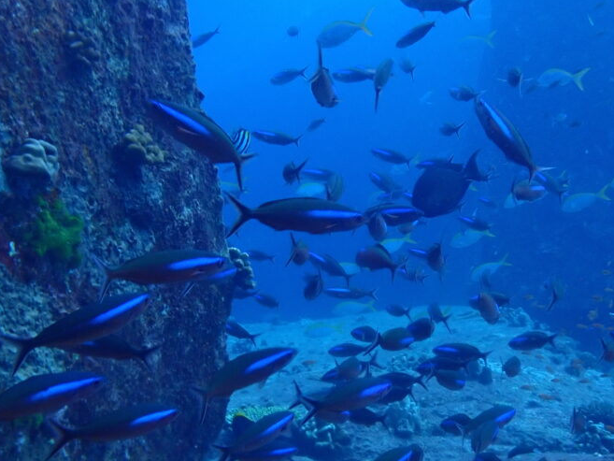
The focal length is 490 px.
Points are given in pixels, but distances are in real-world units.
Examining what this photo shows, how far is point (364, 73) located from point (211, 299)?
4.96m

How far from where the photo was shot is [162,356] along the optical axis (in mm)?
5365

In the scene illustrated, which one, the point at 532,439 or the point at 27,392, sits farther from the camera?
the point at 532,439

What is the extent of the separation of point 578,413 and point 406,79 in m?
76.1

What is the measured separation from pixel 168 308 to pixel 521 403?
8832mm

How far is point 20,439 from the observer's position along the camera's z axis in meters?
3.67

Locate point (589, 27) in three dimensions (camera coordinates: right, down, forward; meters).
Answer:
(13.73, -9.81, 23.25)

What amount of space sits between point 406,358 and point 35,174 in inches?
453

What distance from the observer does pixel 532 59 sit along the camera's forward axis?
24808 millimetres

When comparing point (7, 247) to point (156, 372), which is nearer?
point (7, 247)

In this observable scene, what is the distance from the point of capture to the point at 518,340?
22.5 ft

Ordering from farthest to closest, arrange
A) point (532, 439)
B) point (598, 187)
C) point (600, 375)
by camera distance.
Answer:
point (598, 187)
point (600, 375)
point (532, 439)

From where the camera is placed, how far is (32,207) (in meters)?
4.19

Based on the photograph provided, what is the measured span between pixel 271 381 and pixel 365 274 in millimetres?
24474

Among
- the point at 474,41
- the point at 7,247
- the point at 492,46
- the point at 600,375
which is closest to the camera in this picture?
the point at 7,247

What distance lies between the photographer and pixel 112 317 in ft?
9.52

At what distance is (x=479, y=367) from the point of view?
11984 mm

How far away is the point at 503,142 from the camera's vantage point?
149 inches

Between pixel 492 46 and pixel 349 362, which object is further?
pixel 492 46

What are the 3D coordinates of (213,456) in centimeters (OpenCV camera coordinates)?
(-152, 372, 788)

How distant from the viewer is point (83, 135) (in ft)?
16.4

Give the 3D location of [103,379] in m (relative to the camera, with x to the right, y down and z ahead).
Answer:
(-1.21, 0.90, 2.97)

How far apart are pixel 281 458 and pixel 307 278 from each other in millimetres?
3105
